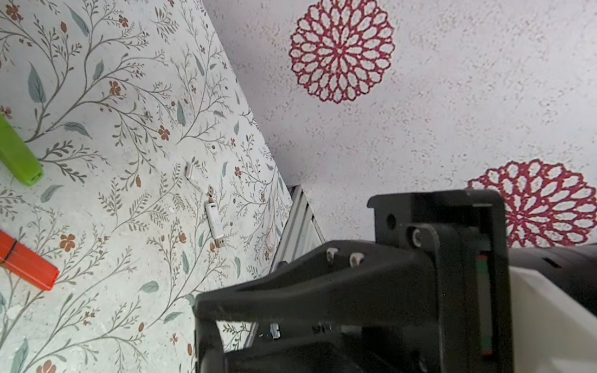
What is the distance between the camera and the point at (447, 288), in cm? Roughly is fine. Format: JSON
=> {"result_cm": 14}
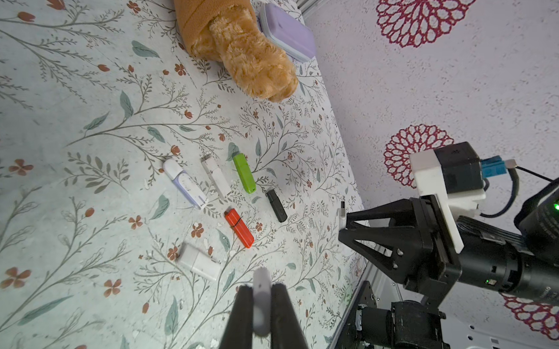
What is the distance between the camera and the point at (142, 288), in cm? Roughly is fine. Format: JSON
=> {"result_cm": 21}
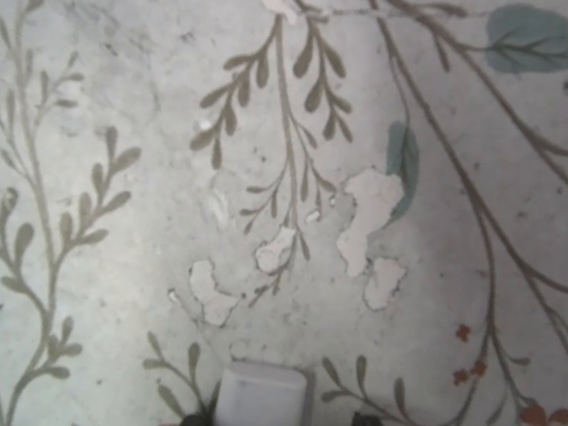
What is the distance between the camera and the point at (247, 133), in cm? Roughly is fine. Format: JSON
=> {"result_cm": 9}
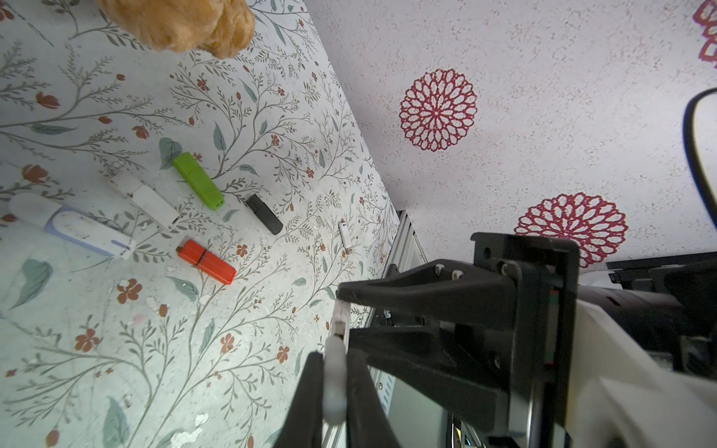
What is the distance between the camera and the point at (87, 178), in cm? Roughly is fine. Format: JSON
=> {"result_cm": 20}
